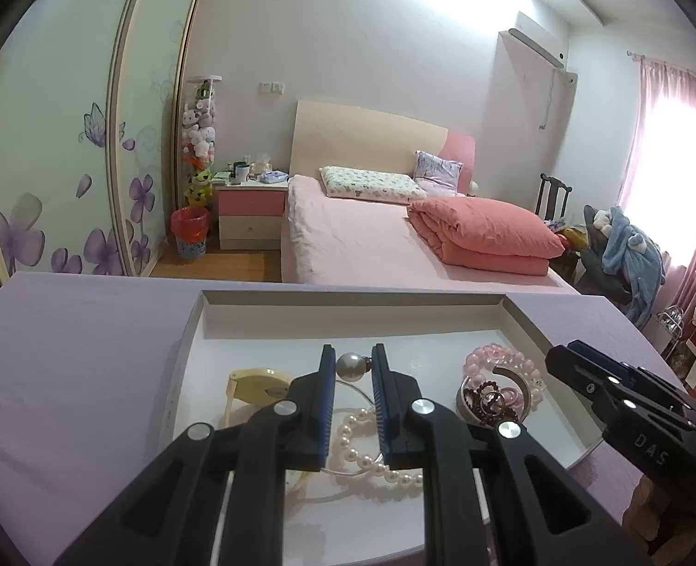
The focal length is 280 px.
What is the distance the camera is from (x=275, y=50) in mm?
1438

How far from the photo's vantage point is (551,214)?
81.74 inches

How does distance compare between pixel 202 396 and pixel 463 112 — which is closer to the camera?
pixel 202 396

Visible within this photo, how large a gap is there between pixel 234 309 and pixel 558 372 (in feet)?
0.82

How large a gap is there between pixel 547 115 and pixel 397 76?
1740 millimetres

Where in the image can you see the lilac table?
(78,353)

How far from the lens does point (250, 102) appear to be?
1.62 meters

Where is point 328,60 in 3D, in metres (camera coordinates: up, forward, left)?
(1.581, 1.563, 0.148)

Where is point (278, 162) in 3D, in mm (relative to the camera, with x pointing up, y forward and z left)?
(883, 1912, 512)

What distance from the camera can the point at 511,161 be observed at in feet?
7.38

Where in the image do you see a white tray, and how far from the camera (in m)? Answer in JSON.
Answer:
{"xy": [447, 350], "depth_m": 0.259}

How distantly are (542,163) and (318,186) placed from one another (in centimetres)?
243.3

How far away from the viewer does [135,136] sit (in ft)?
3.39

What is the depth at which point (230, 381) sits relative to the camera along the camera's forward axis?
0.493 feet

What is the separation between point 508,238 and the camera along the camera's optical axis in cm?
108.7

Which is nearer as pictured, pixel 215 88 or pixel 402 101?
pixel 215 88

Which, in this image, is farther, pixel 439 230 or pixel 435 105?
pixel 435 105

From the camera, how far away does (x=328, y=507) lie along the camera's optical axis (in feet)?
0.41

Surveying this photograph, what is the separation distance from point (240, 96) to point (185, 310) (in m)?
1.98
